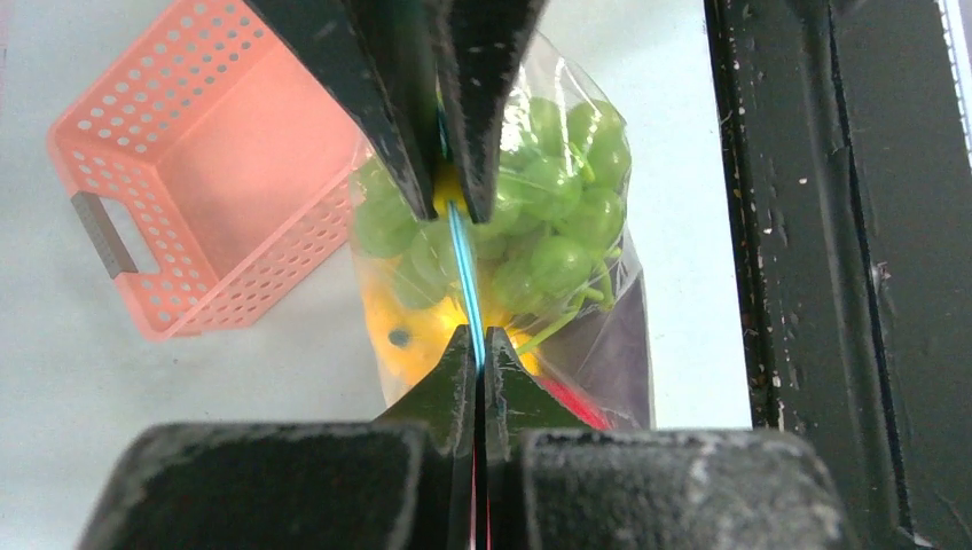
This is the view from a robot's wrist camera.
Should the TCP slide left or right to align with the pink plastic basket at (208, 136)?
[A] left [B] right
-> [A]
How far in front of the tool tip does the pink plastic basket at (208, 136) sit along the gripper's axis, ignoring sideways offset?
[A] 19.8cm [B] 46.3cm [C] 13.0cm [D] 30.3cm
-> [D]
